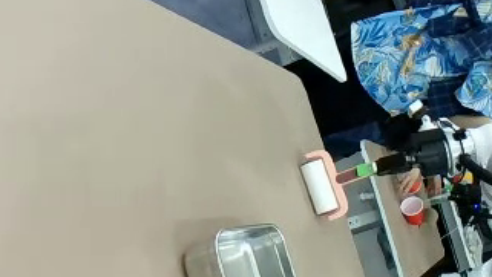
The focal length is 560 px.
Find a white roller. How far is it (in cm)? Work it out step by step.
Position in the image: (313, 172)
Opposite edges: (309, 161), (328, 211)
Size in pixels = √((328 − 309)² + (211 − 161)²) = 53 px
Actual size ≈ 10.2 cm
Distance = focal length × actual size / size in pixels = 560 × 10.2 / 53 = 107.8 cm
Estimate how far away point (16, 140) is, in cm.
44.3
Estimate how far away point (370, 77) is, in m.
2.018
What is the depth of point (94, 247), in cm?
49.3
